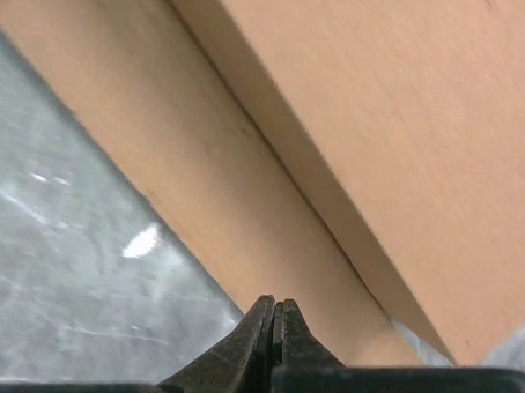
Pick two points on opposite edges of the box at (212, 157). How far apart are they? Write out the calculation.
True size ≈ 4.7 cm
Opposite edges: (153, 208), (252, 125)
Size in the image = sqrt((252 - 153)^2 + (208 - 125)^2) = 129 px
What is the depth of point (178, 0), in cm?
14.0
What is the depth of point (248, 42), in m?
0.113
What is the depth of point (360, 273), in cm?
18.8
